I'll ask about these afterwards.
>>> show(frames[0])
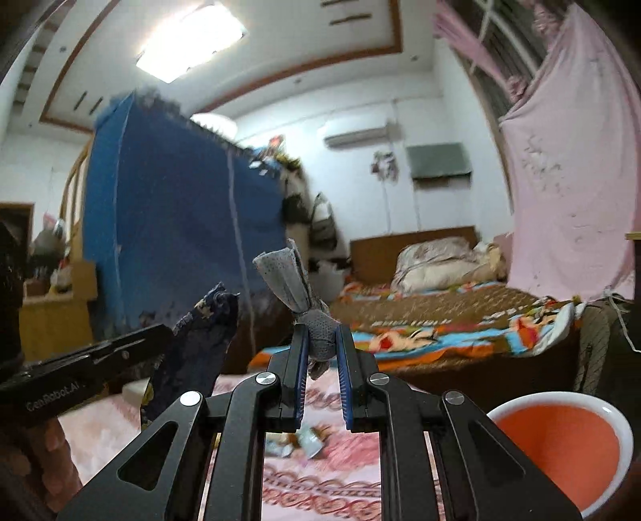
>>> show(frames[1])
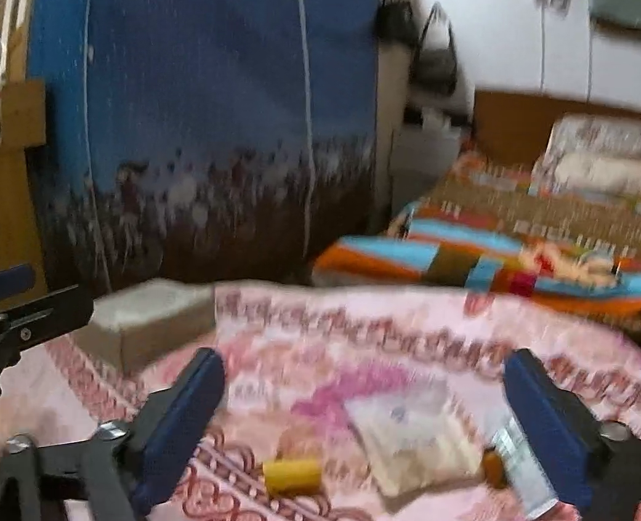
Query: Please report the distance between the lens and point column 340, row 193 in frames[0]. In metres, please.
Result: 2.745 metres.
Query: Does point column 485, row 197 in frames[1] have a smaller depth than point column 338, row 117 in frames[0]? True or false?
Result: True.
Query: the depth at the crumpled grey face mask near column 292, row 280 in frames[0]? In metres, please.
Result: 0.126 metres.
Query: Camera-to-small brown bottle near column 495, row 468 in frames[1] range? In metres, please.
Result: 0.160 metres.
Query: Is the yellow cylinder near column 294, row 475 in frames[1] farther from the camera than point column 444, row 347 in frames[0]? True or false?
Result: False.
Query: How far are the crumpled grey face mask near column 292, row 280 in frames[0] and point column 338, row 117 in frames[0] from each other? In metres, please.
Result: 3.207 metres.
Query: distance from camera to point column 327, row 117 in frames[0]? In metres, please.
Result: 2.734 metres.
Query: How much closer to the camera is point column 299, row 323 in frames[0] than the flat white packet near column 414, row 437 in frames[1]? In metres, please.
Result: 0.059 metres.
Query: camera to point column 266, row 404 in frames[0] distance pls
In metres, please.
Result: 0.069 metres.
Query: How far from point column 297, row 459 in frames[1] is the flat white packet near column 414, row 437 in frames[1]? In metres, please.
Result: 0.064 metres.
